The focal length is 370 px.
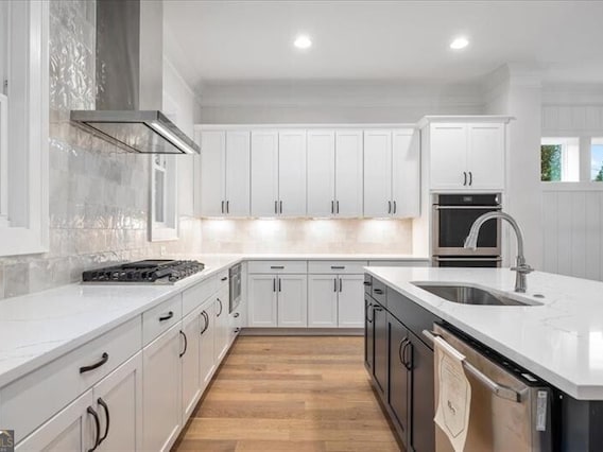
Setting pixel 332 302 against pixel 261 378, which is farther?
pixel 332 302

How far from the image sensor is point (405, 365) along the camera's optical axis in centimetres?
191

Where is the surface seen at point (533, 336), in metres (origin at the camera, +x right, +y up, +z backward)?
(0.66, -0.32, -1.08)

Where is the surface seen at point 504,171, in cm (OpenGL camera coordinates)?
(239, 64, -442)

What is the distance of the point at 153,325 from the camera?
161 cm

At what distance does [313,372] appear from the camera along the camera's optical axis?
10.7 ft

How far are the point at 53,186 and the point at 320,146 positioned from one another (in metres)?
3.32

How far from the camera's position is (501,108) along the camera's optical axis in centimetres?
459

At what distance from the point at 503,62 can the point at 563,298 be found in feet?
12.1

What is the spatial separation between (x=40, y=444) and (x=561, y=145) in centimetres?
626

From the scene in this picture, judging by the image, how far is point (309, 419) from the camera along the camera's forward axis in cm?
245

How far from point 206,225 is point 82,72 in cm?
302

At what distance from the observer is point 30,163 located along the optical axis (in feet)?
5.42

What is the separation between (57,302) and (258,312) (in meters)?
3.02

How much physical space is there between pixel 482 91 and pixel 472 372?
4.88m

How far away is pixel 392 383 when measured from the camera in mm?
2208

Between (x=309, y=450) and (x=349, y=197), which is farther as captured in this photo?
(x=349, y=197)

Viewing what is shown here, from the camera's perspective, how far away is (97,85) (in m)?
2.25

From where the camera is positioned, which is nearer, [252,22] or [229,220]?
[252,22]

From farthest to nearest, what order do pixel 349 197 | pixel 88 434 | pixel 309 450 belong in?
pixel 349 197 → pixel 309 450 → pixel 88 434

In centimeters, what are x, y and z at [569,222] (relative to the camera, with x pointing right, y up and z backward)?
(361, 5, -508)

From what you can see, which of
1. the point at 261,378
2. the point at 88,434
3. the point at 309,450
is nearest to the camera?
the point at 88,434

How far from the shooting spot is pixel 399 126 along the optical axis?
15.3 ft
